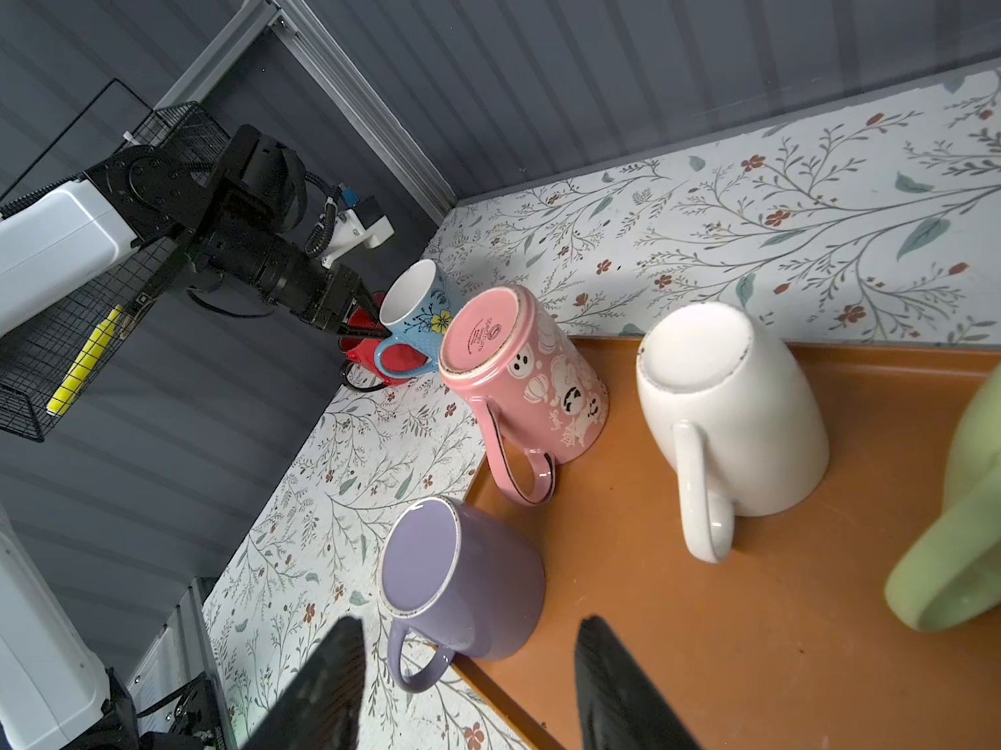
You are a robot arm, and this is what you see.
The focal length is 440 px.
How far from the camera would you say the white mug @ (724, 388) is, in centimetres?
19.5
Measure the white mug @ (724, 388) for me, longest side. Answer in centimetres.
11.6
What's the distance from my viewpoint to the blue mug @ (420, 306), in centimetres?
43.4
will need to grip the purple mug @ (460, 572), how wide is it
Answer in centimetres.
11.1
